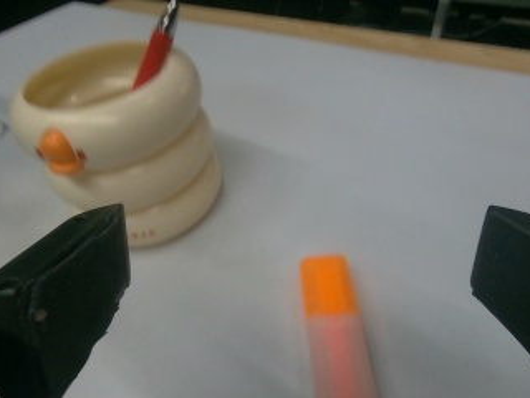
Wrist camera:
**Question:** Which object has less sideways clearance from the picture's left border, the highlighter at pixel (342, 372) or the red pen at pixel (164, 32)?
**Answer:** the red pen

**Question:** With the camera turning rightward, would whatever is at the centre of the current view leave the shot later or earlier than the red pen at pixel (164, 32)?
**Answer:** later

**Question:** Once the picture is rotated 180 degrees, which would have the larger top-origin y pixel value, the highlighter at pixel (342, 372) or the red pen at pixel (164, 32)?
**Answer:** the red pen

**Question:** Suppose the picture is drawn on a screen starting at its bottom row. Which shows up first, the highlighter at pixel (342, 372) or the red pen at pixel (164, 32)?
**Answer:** the highlighter

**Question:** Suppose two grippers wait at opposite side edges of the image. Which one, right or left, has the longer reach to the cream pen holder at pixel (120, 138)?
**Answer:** right

